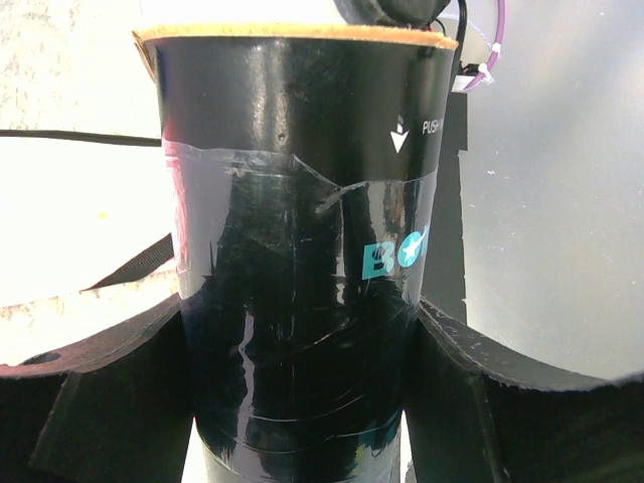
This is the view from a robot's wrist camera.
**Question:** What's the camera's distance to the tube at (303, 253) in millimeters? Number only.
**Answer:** 75

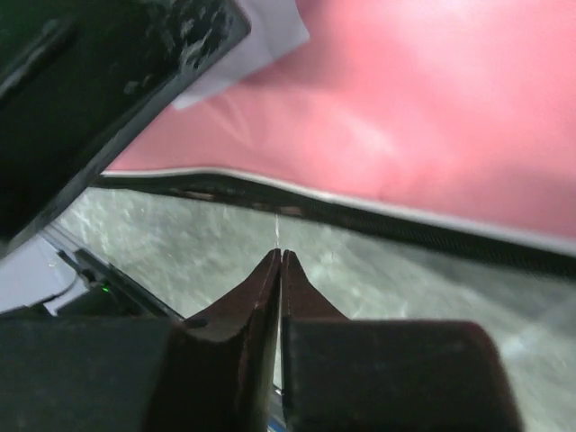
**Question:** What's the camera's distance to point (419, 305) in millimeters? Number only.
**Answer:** 157

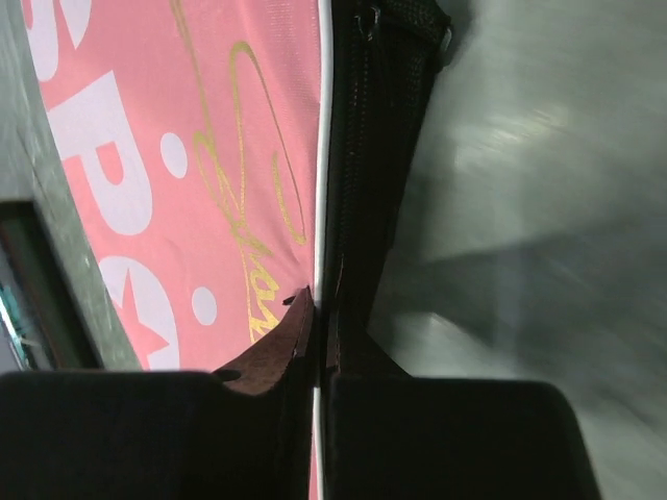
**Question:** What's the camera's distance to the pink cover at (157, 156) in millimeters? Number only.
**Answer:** 195

